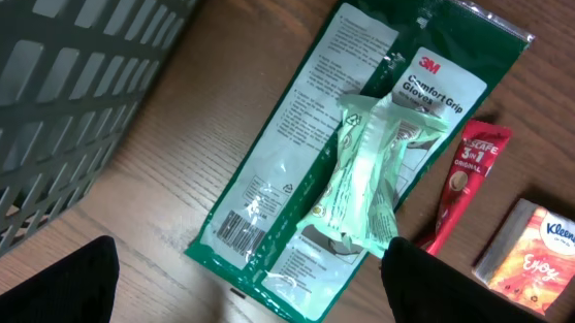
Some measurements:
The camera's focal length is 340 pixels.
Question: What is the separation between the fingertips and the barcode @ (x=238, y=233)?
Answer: 20.6 centimetres

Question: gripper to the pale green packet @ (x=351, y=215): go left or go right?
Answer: right

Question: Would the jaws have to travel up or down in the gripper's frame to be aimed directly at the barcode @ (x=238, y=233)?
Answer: down

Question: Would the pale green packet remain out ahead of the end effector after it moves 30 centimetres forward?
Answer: no

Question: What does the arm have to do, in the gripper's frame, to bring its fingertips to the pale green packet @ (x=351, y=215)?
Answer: 7.7 centimetres right, 8.6 centimetres down and 12.4 centimetres forward

